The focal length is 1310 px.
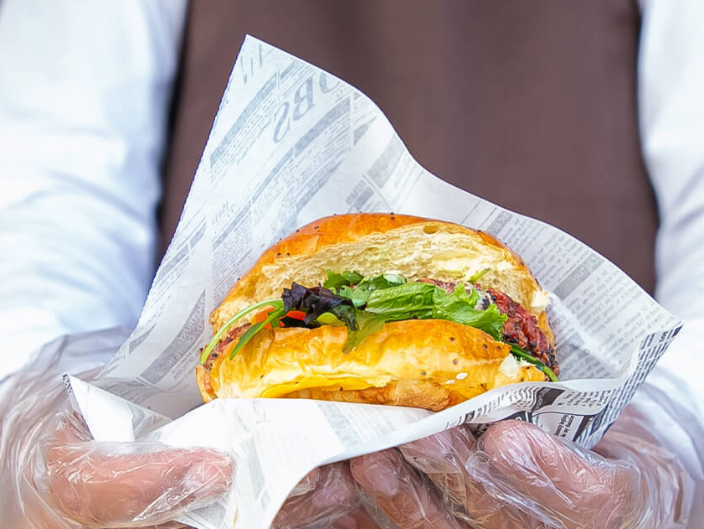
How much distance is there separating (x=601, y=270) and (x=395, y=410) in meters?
0.19

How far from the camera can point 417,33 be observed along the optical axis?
3.98 feet

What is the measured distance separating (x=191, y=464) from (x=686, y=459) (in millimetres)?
319

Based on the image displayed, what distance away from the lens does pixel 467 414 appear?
617 millimetres

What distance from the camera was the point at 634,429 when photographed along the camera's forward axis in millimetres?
767

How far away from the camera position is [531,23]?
1231mm

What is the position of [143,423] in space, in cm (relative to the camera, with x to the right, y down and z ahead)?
(-12, 9, 74)

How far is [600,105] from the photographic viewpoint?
120 cm

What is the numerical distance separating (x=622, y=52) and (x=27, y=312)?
0.61 meters

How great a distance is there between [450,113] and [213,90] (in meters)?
0.22

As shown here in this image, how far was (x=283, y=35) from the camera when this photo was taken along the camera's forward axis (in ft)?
4.01

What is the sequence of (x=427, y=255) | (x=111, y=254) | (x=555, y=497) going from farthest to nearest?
(x=111, y=254)
(x=427, y=255)
(x=555, y=497)

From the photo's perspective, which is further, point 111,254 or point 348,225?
point 111,254

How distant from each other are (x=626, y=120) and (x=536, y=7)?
0.44 ft

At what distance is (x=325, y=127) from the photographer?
2.49 feet

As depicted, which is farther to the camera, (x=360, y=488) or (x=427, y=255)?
(x=427, y=255)

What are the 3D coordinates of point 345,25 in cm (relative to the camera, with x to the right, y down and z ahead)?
(-1, -23, 125)

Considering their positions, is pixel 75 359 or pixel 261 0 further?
pixel 261 0

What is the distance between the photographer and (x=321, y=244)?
0.76 m

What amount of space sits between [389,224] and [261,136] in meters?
0.09

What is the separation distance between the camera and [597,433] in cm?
70

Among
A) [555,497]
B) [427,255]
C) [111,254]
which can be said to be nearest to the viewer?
[555,497]

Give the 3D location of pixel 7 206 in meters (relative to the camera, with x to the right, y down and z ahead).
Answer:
(-0.28, -0.05, 1.08)
